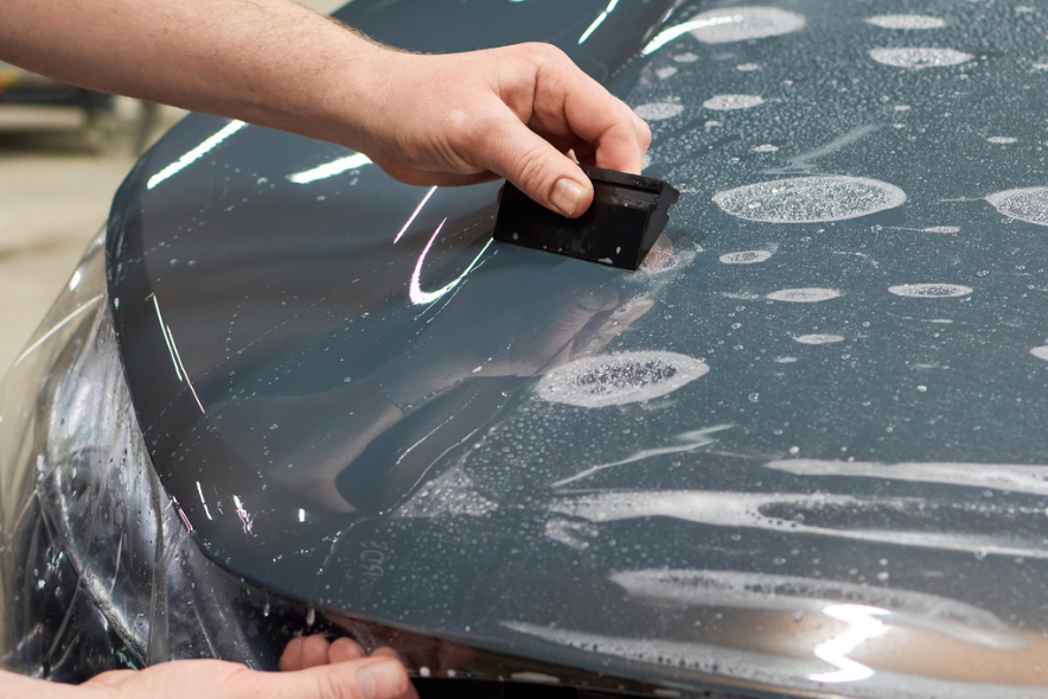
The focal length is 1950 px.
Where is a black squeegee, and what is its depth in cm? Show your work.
Pixel: (600, 224)
Edges: (494, 228), (665, 214)
Apparent size = √((665 - 494)² + (228 - 214)²) = 172 px
Real size ≈ 8.5 cm
Depth = focal length × real size / apparent size = 1950 × 8.5 / 172 = 96.4 cm
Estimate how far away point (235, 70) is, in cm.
109.8
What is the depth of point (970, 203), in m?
0.96
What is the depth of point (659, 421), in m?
0.84
